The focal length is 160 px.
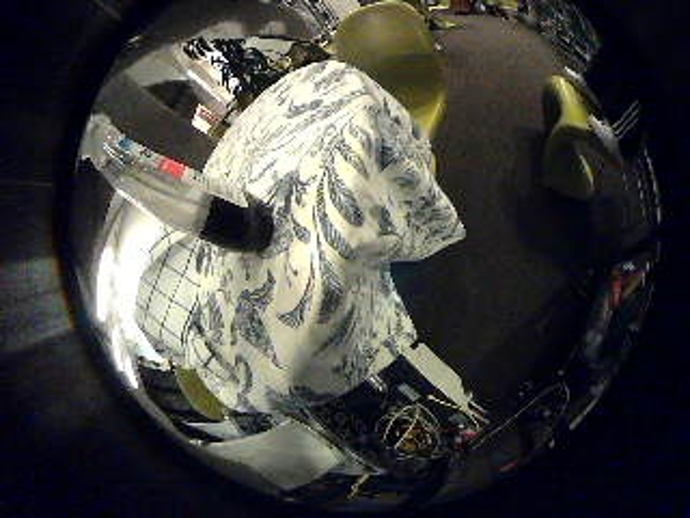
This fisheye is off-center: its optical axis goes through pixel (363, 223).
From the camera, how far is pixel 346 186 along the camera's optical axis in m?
0.12

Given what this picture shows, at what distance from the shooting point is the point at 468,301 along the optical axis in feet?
2.18

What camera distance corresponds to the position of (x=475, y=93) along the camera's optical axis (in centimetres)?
101.4

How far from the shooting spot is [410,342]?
1.178 ft

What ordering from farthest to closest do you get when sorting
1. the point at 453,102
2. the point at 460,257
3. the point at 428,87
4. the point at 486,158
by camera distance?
1. the point at 453,102
2. the point at 486,158
3. the point at 460,257
4. the point at 428,87

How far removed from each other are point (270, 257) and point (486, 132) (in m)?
1.34

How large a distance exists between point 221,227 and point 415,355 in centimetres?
73.4

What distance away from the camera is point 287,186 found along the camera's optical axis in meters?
0.15

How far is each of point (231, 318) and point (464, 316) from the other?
90.1 centimetres

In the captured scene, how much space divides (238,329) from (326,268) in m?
0.14

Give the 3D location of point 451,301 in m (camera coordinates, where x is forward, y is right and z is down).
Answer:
(0.697, 0.422, 0.420)

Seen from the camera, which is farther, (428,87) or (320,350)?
(428,87)

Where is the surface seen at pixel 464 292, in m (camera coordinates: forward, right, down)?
(0.688, 0.486, 0.377)

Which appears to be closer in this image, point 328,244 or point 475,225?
point 328,244

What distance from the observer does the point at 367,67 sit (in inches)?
21.53

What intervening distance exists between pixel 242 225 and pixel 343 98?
17.4 centimetres

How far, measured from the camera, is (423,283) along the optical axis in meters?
0.78

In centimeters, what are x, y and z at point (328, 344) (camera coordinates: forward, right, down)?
(11.2, -3.2, 10.7)

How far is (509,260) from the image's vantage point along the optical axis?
64.4 cm

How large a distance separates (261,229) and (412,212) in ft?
0.72

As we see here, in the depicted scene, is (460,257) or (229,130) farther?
(460,257)

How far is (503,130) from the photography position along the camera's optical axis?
2.754 feet

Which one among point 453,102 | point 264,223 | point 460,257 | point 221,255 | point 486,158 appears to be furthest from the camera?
point 453,102
